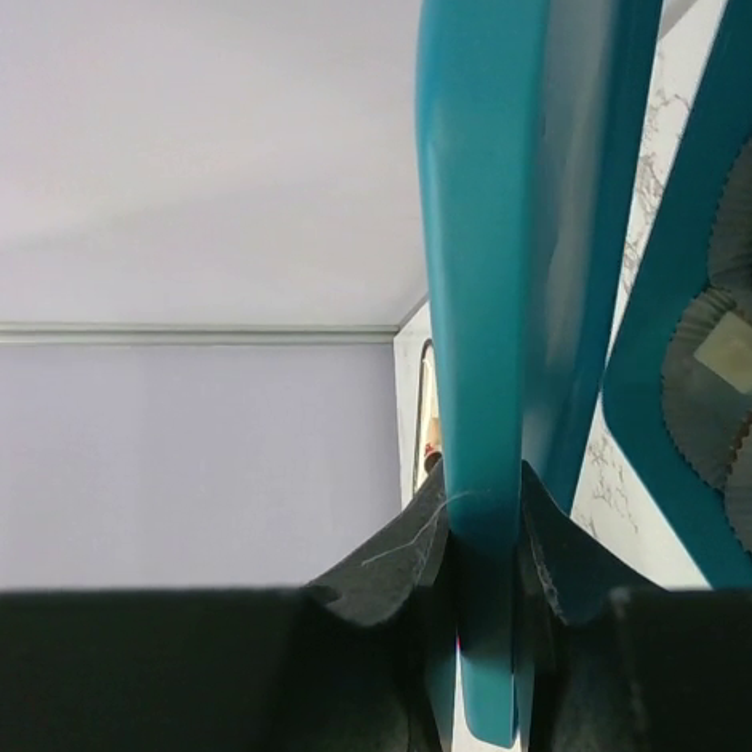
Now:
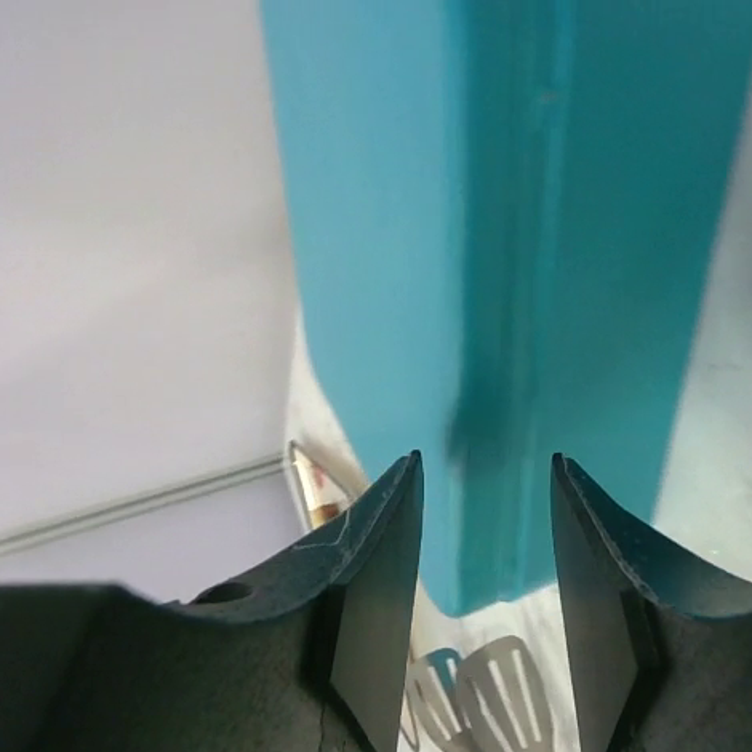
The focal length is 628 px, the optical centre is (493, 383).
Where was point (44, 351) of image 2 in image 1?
[228, 187]
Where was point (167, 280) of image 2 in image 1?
[383, 153]
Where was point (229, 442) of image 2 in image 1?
[355, 307]
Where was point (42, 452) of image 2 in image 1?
[183, 272]
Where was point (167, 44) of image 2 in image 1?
out of view
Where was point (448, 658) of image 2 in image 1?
hidden
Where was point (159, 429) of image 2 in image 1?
[298, 281]
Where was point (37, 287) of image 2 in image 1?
[251, 126]
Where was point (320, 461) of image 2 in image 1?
hidden
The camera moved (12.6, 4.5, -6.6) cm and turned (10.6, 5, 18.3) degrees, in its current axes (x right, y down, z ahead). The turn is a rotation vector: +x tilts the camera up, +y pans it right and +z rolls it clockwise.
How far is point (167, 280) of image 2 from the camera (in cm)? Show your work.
In image 1: (383, 153)
Lens distortion: small
Corrected for the turn = (383, 153) rotated by (-10.6, -5, -18.3) degrees = (284, 325)
Disparity in x = 284 - 167 = 117 px
Pixels from centre = 284 - 493 = -209 px
Depth = (focal length * move right - pixels from centre * move ahead) / disparity = (628 * 12.6 - (-209) * (-6.6)) / 117 = (7912.8 - 1379.4) / 117 = 6533.4 / 117 = 55.8 cm
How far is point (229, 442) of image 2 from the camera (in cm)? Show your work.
In image 1: (355, 307)
Lens distortion: small
Corrected for the turn = (355, 307) rotated by (-10.6, -5, -18.3) degrees = (298, 479)
Disparity in x = 298 - 229 = 69 px
Pixels from centre = 298 - 493 = -195 px
Depth = (focal length * move right - pixels from centre * move ahead) / disparity = (628 * 12.6 - (-195) * (-6.6)) / 69 = (7912.8 - 1287) / 69 = 6625.8 / 69 = 96.0 cm
